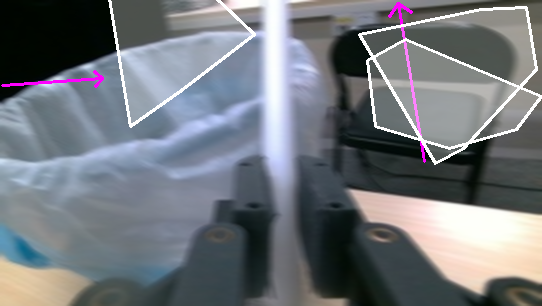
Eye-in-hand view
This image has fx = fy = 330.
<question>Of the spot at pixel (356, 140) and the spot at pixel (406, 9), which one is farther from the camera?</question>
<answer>The spot at pixel (406, 9).</answer>
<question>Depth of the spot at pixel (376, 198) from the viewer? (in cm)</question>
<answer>Approx. 48.8 centimeters.</answer>
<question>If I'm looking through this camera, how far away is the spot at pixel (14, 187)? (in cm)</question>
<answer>Approx. 14.4 centimeters.</answer>
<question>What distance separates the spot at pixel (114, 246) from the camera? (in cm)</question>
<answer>Approx. 15.9 centimeters.</answer>
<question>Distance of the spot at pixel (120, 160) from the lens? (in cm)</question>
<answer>Approx. 13.9 centimeters.</answer>
